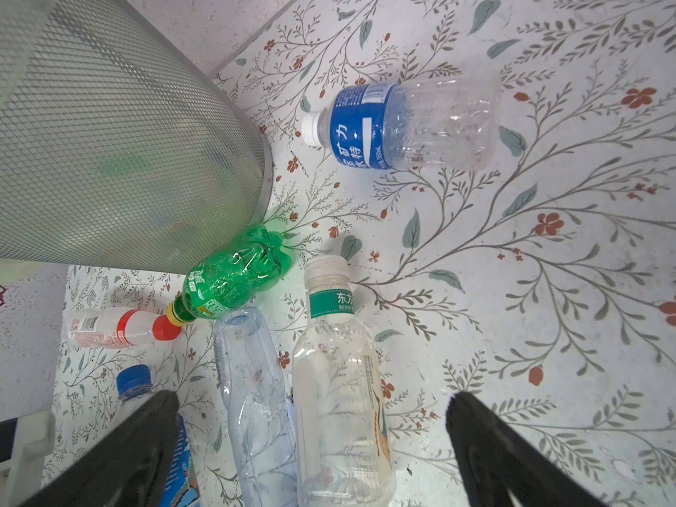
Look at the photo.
Query: Now determine: pixel (285, 73) or pixel (474, 377), which is farther from the camera?
Result: pixel (285, 73)
Query: Now determine: pixel (622, 246) or pixel (220, 221), which is farther from the camera?
Result: pixel (220, 221)
Query: Now determine: pixel (293, 77) or pixel (622, 142), which is farther from the camera?
Result: pixel (293, 77)
Query: Looking at this photo, what's the depth of pixel (307, 426)?
Result: approx. 19.7 centimetres
Query: Determine the distance from pixel (285, 73) to pixel (474, 377).
Result: approx. 38.1 centimetres
